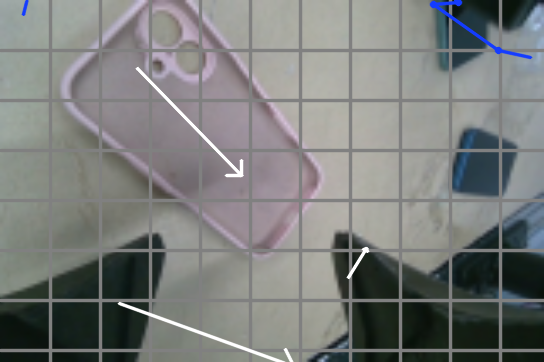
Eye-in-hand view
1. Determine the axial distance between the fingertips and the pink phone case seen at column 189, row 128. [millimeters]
about 60 mm
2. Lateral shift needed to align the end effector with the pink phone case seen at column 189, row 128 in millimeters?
left 33 mm
